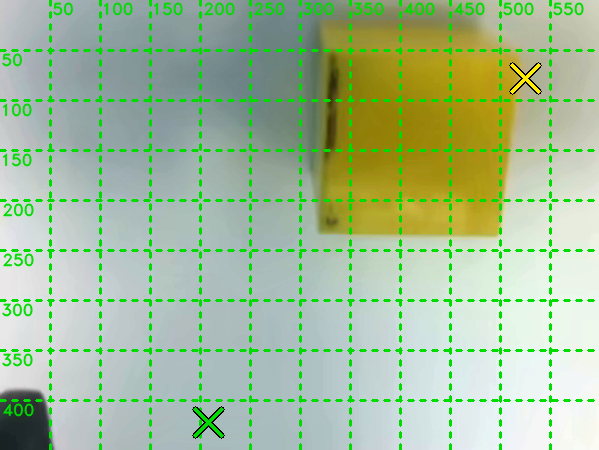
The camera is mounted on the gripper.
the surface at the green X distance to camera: 9 inches
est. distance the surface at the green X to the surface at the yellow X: 5 inches
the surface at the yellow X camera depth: 8 inches
